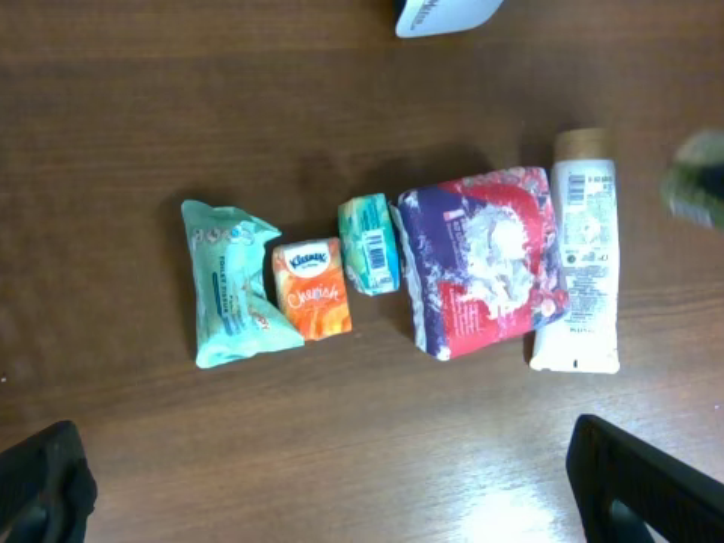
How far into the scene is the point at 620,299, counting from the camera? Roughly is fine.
49 centimetres
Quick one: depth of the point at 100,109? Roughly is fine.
36 centimetres
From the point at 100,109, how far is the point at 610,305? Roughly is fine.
45 centimetres
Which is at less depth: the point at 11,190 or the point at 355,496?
The point at 11,190
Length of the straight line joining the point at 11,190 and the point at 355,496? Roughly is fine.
37 centimetres
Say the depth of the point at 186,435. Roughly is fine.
38 centimetres
